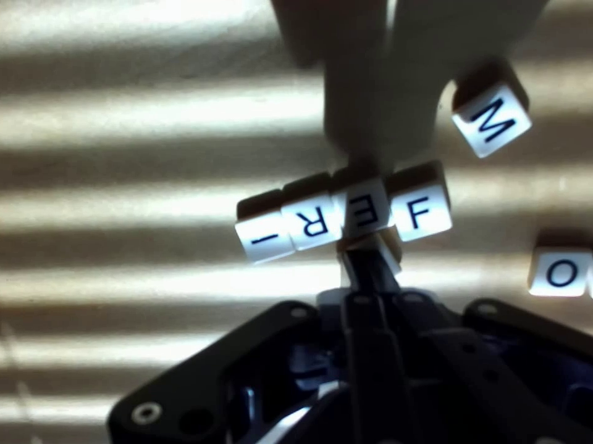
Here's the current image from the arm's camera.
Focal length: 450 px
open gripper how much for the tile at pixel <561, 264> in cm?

1.9 cm.

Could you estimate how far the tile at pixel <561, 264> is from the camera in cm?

16.4 cm.

